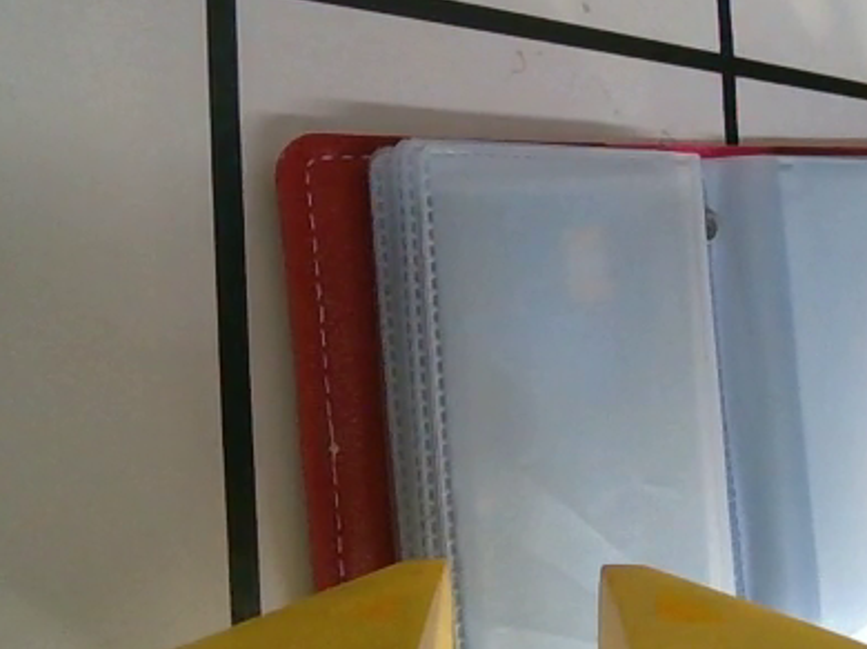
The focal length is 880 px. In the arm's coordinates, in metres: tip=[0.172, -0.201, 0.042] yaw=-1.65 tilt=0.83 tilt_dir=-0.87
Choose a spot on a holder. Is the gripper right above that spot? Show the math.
Holder: pixel (625, 392)
Going straight down, the gripper lands at: (409, 565)
Offset right in the image ≈ 0.035 m
Offset up in the image ≈ 0.021 m
Image right, in the arm's axes = (cos(yaw), sin(yaw)) = (cos(-1.65), sin(-1.65)) = (-0.079, -0.997)
Image up, in the arm's axes = (-sin(yaw), cos(yaw)) = (0.997, -0.079)
Move = offset right · image right + offset up · image up = 0.035 · (-0.079, -0.997) + 0.021 · (0.997, -0.079) = (0.018, -0.037) m
New position = tip + move = (0.172, -0.201) + (0.018, -0.037) = (0.190, -0.238) m
Distance to move = √(0.018² + (-0.037)²) = 0.041 m
Lined up (within 0.02 m)? 0.041 ≥ 0.02, so no
